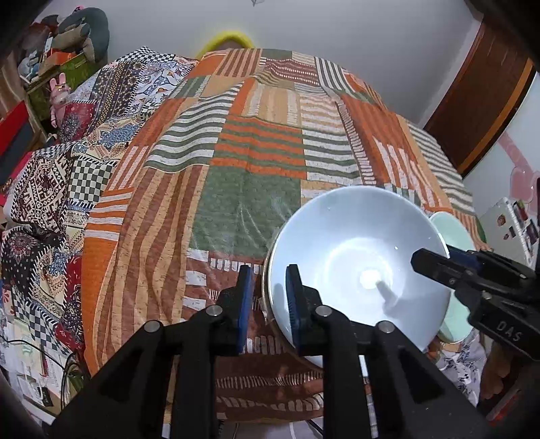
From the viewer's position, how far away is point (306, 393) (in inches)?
4.82

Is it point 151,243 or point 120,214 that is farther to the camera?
point 120,214

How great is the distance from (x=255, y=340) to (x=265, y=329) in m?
0.013

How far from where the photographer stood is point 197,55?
1.017 m

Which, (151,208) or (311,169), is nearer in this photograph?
(151,208)

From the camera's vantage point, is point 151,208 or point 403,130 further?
point 403,130

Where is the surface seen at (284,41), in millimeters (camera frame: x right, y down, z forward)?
(95, -1221, 1044)

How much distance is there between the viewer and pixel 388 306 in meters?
0.141

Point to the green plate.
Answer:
(452, 230)

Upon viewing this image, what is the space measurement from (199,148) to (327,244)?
0.191 metres

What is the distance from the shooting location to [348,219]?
16.5 cm

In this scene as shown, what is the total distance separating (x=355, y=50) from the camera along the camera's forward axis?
3.617 feet

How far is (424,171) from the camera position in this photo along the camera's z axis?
0.314m

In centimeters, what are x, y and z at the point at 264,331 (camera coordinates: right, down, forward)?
(-0.6, 9.4, 15.6)

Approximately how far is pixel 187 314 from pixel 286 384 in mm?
98

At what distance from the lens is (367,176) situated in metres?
0.251

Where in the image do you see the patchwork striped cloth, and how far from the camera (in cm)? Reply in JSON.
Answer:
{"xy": [253, 152], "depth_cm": 25.2}

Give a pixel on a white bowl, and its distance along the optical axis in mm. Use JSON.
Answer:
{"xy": [354, 243], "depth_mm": 168}

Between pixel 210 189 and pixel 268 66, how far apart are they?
1.751ft

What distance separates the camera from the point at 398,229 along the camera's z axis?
0.512ft
